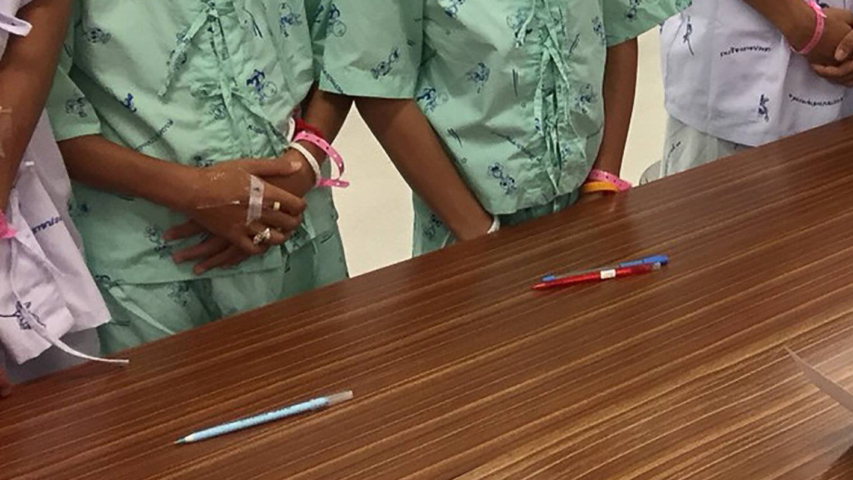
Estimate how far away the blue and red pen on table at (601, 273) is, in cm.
110.5
